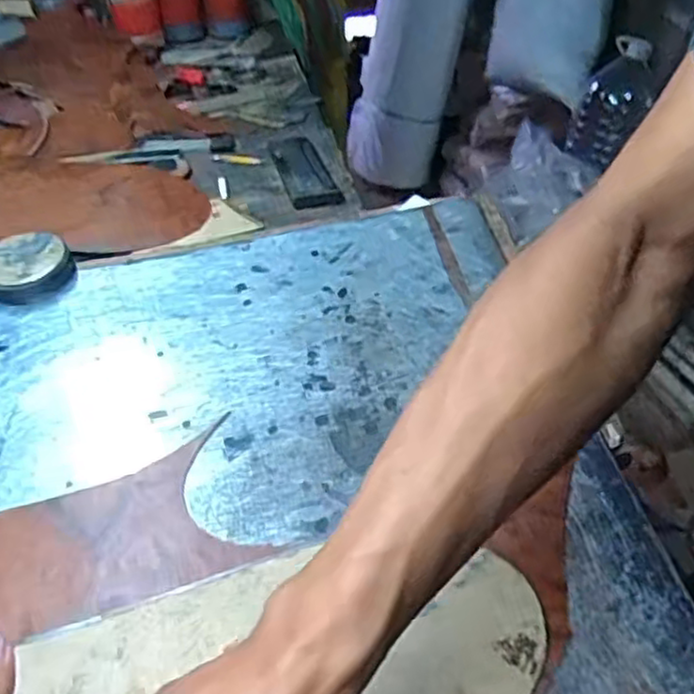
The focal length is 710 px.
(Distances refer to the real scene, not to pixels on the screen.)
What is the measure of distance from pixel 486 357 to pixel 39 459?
34.7cm

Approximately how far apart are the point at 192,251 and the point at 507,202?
135.3 cm

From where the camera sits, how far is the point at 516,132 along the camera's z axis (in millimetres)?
1990

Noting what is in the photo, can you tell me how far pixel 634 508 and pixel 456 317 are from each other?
8.10 inches

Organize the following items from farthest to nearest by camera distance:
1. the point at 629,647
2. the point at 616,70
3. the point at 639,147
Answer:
the point at 616,70
the point at 629,647
the point at 639,147

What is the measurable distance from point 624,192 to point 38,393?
446 mm

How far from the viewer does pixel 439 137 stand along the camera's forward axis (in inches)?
90.76

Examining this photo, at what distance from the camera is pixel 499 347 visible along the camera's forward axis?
308mm

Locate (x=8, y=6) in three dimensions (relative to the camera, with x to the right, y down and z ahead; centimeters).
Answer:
(-53.9, -54.5, 113.6)

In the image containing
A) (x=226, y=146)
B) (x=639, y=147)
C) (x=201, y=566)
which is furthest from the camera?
(x=226, y=146)

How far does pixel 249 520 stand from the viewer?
18.00 inches

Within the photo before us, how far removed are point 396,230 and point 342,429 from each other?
0.759 ft

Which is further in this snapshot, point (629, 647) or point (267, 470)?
point (267, 470)

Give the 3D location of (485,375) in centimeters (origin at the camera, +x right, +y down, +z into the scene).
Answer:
(6.0, 1.2, 30.5)

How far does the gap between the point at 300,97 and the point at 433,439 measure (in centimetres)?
80.4

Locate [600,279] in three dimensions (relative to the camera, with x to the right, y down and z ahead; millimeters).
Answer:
(109, -29, 302)

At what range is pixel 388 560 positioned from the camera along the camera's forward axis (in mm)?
284

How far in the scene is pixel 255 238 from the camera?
0.68 meters

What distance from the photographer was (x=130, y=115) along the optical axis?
949 mm

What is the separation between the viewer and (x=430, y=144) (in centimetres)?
231.0

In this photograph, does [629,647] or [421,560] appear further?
[629,647]

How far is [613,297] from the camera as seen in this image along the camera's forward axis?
304 millimetres
